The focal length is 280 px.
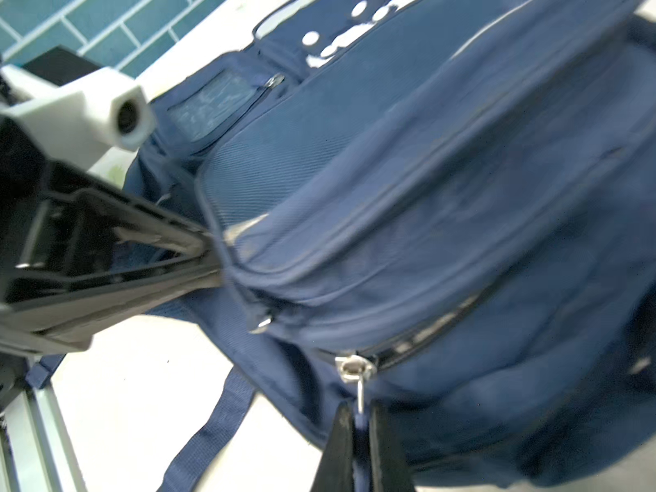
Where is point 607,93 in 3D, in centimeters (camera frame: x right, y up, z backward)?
(11.7, 6.0, -10.5)

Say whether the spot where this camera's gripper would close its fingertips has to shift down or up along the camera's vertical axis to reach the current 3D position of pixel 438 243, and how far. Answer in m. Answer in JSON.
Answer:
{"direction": "up", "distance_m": 0.055}

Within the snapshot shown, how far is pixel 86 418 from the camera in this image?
0.817ft

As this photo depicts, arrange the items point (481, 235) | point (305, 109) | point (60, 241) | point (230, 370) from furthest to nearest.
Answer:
point (230, 370)
point (305, 109)
point (60, 241)
point (481, 235)

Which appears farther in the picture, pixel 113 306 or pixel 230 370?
pixel 230 370

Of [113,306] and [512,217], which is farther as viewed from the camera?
[113,306]

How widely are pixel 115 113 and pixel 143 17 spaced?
1.778ft

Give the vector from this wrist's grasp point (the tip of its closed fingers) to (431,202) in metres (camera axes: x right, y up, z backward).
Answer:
(0.028, 0.069, -0.005)

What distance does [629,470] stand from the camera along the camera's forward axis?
0.119 metres

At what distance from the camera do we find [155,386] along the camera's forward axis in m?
0.239

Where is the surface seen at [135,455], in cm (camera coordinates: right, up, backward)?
(-14.3, -14.7, -21.8)

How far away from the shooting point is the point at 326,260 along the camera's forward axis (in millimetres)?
100

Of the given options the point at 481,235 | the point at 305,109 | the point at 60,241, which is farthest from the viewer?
the point at 305,109

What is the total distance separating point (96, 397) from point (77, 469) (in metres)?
0.047

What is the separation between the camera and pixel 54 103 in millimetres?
146

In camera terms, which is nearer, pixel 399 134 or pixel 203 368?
pixel 399 134

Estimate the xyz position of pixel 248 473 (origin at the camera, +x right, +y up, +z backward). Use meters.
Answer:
(-0.052, -0.140, -0.183)

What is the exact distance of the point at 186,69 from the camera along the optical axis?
47.4 centimetres

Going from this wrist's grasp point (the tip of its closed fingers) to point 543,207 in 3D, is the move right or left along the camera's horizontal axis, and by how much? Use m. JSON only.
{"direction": "right", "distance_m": 0.069}

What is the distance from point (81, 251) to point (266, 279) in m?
0.074

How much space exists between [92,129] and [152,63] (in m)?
0.469

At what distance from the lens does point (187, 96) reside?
0.335m

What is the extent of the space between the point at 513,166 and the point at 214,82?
1.085ft

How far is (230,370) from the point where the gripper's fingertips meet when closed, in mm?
155

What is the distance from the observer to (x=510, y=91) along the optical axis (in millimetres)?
96

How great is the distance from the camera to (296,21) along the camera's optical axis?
1.145 ft

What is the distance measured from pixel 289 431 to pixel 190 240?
13.4 centimetres
